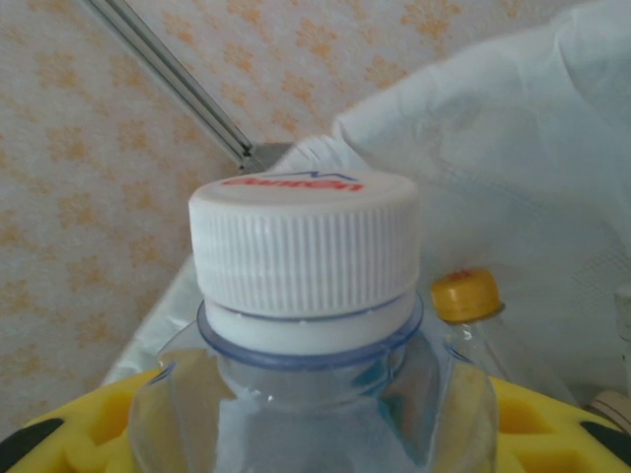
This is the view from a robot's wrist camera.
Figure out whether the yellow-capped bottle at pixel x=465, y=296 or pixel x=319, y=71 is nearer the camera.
the yellow-capped bottle at pixel x=465, y=296
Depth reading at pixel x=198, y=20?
approximately 20.0 inches
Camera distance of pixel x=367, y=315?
approximately 2.9 inches
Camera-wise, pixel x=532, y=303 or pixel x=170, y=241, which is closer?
pixel x=532, y=303
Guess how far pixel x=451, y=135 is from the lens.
approximately 5.0 inches
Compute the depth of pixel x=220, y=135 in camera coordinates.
approximately 27.7 inches
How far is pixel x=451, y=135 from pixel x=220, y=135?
approximately 25.0 inches
